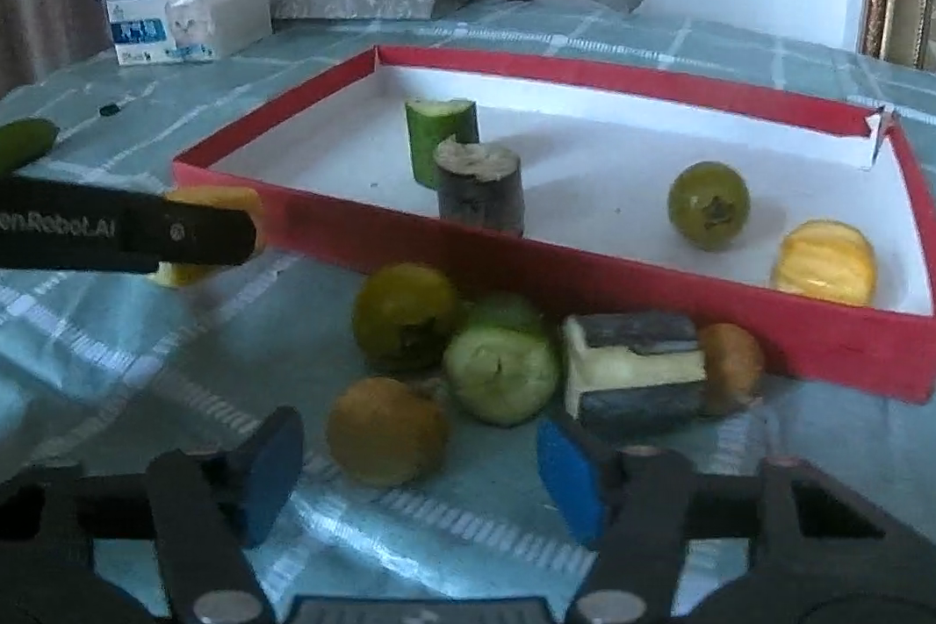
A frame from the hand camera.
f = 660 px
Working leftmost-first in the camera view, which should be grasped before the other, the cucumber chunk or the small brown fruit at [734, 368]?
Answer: the cucumber chunk
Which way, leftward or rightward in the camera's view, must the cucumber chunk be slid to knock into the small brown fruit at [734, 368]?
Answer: rightward
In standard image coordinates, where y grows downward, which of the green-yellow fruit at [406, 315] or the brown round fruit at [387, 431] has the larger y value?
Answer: the brown round fruit
